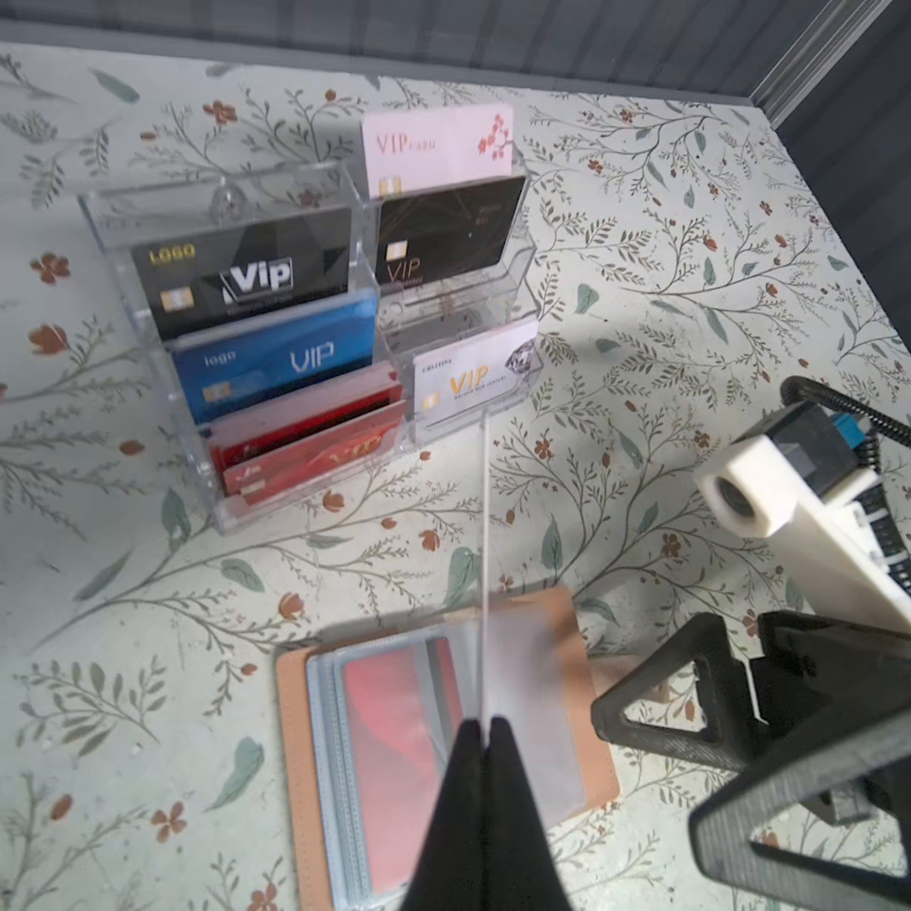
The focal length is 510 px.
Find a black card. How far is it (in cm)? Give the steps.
Location: (234, 273)
Edge pixels: (146, 294), (348, 240)
Size in pixels = √((348 − 146)² + (294 − 240)²) = 209 px
Physical size ≈ 8.4 cm
Distance from the camera = focal length × physical size ÷ size in pixels = 510 × 8.4 ÷ 209 = 20.5 cm
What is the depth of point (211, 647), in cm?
23.3
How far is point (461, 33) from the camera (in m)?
0.44
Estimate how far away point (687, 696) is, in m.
0.31
